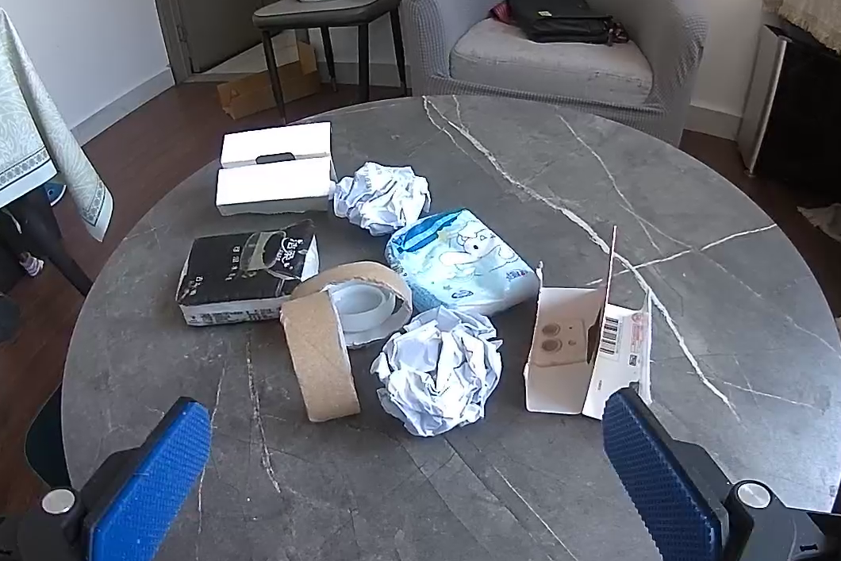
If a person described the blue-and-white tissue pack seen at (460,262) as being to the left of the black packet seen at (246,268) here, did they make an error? yes
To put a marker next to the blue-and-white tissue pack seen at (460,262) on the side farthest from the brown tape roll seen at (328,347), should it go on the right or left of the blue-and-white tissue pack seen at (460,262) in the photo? right
